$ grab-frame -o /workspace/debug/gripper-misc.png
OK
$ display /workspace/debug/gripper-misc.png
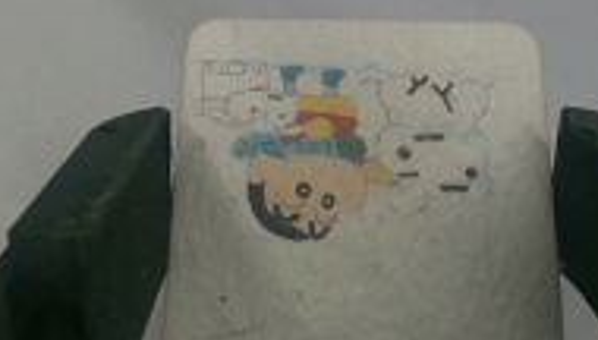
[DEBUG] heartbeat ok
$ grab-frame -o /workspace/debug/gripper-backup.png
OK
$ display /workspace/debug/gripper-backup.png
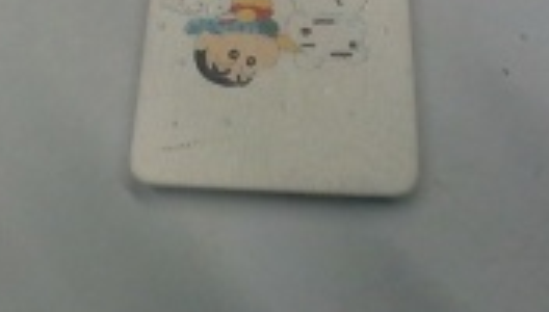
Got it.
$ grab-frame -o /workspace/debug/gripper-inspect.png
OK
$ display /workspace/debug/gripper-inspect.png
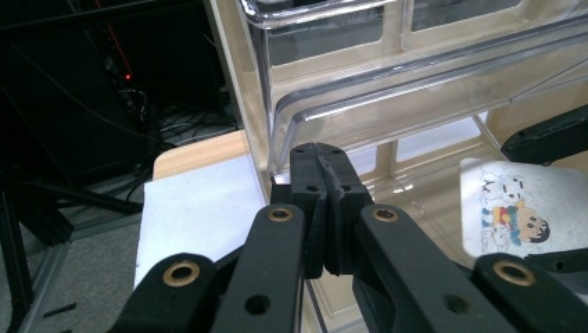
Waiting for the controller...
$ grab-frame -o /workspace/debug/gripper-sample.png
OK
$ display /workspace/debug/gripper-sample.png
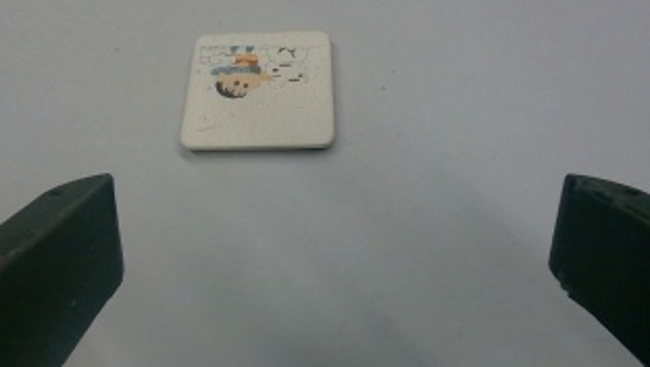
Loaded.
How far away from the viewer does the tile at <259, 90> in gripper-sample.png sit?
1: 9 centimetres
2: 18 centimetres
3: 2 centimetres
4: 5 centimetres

2

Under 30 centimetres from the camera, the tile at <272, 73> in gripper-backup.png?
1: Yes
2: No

1

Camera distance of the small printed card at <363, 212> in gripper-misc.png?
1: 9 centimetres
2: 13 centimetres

1

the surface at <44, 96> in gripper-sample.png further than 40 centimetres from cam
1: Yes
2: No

2

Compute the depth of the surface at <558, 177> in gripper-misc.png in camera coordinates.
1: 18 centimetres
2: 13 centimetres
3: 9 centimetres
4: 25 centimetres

3

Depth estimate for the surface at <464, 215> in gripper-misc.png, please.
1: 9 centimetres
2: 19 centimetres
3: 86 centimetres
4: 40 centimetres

1

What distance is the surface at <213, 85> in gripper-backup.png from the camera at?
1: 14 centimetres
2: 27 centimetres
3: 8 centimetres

1

